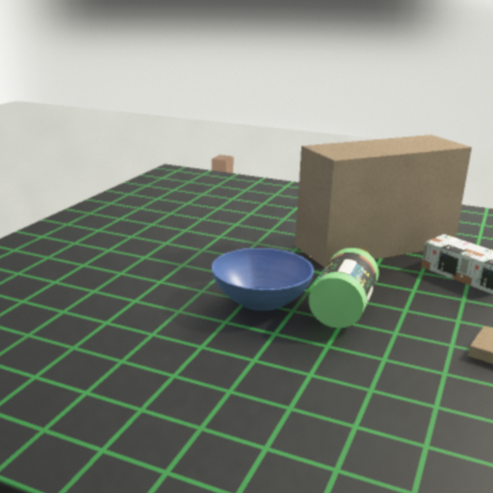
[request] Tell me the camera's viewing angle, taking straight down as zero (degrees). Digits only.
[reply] 68
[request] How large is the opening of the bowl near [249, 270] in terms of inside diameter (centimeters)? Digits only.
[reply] 11.6
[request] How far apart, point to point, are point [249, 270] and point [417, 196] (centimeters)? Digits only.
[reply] 26.5
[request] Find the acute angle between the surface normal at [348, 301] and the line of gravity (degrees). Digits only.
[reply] 90
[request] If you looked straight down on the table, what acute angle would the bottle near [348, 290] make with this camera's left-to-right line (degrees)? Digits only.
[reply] 70
